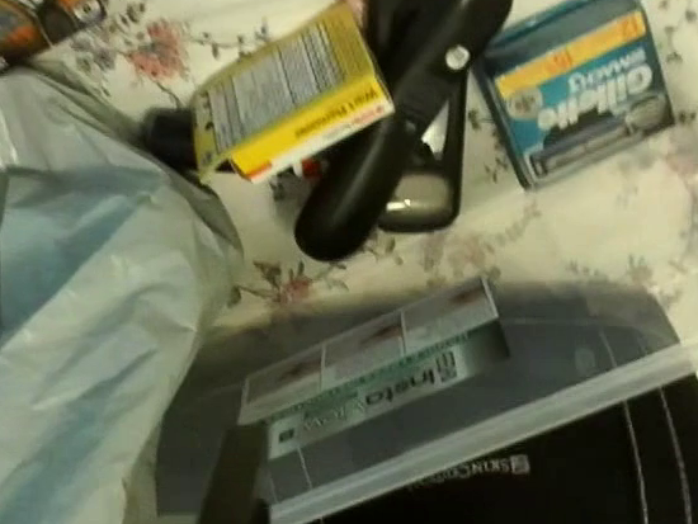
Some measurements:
Side to side, the width of the Gillette pack at (571, 74) is about 9.3 cm.
The direct distance between the Gillette pack at (571, 74) and the grey bag at (18, 223) works out to 30.7 cm.
